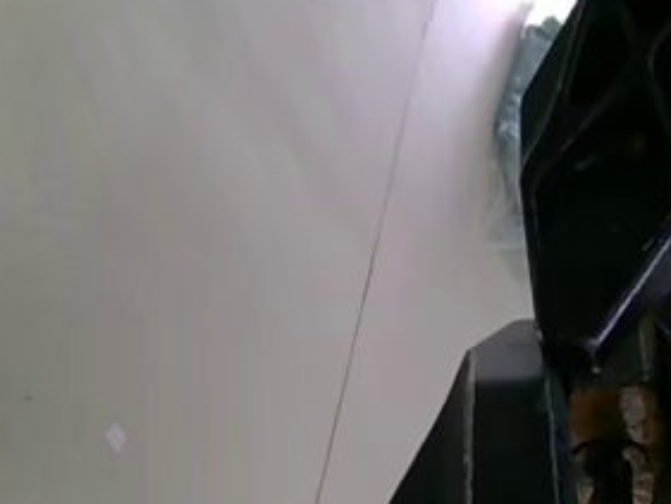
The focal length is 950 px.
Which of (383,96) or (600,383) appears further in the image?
(383,96)

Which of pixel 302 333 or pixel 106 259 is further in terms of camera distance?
pixel 302 333

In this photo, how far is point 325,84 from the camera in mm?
375

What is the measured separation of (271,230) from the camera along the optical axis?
1.043 feet

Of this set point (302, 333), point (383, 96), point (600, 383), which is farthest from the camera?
point (383, 96)

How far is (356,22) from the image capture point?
1.351 feet

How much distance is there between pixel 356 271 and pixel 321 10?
0.342 feet

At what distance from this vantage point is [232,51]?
0.310 meters

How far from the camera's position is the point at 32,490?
0.680 ft

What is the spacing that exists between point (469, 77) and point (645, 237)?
47.8 centimetres

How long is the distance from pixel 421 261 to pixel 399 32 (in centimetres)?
11.2

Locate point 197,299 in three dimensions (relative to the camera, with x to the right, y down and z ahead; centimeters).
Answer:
(-3.9, 1.4, 27.4)

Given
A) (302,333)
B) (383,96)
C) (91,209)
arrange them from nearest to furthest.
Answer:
(91,209)
(302,333)
(383,96)

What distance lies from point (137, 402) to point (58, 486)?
0.034 m

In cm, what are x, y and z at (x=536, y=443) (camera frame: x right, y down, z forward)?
(1.6, 1.5, 7.2)

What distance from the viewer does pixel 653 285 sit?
0.082m

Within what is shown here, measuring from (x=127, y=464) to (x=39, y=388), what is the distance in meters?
0.036

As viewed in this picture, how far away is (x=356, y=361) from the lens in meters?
0.365

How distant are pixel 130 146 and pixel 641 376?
7.69 inches

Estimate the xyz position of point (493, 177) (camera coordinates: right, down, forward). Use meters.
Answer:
(0.092, -0.043, 0.542)

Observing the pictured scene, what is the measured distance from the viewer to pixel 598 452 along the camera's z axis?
0.264 ft

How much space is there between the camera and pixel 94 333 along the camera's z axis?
0.232 meters

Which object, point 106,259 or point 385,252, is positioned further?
point 385,252
